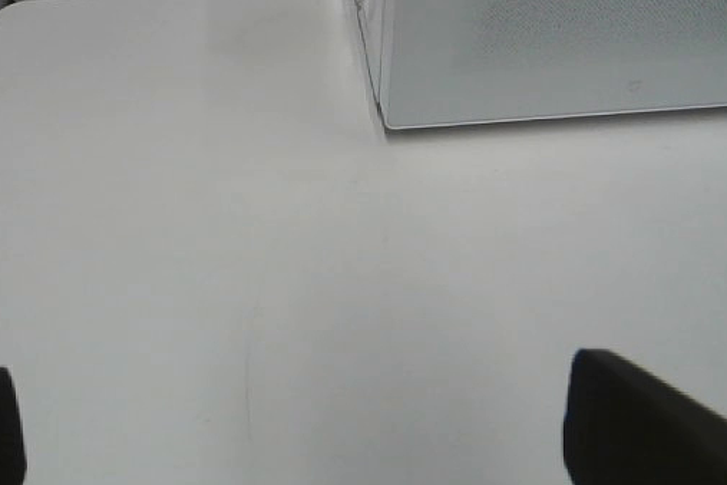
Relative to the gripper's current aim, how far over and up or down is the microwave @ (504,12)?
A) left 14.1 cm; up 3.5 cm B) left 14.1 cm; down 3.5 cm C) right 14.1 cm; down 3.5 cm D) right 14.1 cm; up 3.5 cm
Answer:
D
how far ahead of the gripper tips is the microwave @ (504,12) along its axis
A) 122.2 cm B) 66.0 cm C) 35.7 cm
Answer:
C
